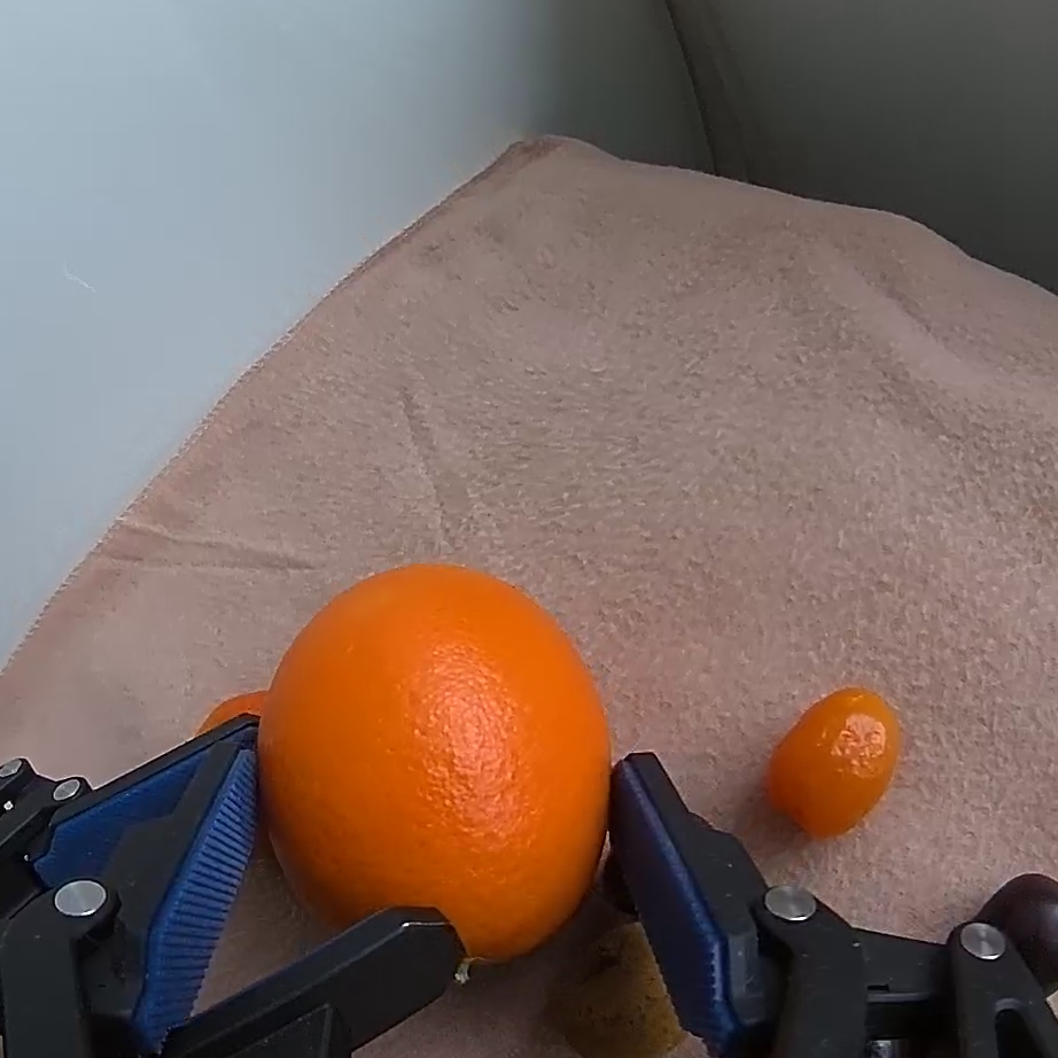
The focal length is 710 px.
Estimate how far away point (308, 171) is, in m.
0.23
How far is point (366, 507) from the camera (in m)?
0.21
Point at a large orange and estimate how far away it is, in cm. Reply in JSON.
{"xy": [432, 745], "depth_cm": 9.9}
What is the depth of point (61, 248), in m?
0.19
